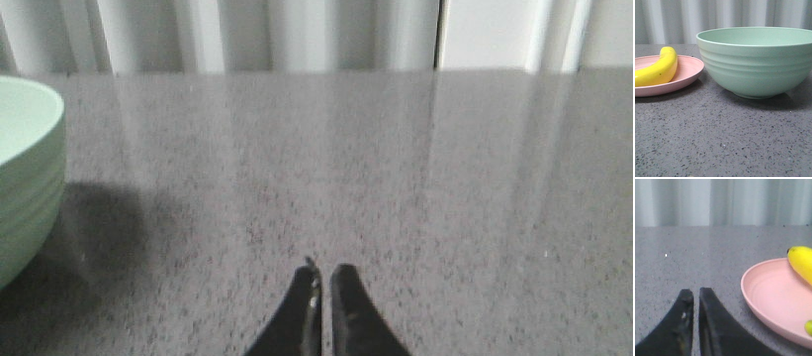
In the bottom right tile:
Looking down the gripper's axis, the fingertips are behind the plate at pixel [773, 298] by 20 cm.
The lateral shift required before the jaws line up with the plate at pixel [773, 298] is 11 cm to the right.
